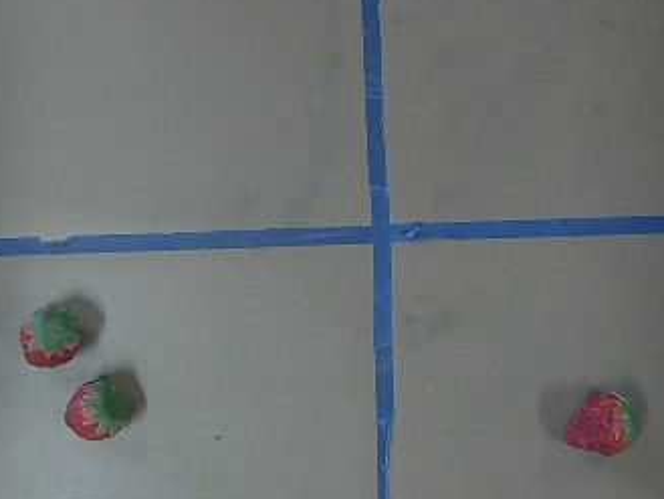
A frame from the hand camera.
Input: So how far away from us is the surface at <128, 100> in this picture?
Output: About 51.8 cm.
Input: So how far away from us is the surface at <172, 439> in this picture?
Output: About 52.0 cm.
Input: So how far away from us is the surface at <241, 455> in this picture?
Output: About 52.0 cm.
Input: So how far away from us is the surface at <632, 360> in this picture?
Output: About 52.1 cm.
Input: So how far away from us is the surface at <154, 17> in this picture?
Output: About 51.8 cm.
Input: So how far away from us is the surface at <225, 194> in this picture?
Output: About 51.9 cm.
